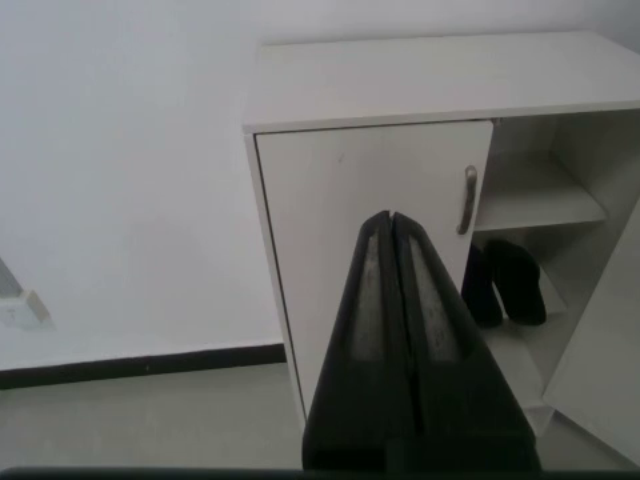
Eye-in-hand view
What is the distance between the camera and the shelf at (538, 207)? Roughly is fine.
643 millimeters.

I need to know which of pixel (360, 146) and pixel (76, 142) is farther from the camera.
Pixel (76, 142), it's more distant.

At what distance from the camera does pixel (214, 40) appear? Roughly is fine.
It's 653 millimeters away.

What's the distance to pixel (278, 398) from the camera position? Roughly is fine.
Somewhere near 1057 millimeters.

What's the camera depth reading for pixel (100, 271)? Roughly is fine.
Around 911 millimeters.

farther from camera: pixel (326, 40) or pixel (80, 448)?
That would be pixel (80, 448).

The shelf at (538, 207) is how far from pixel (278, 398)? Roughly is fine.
Approximately 737 millimeters.

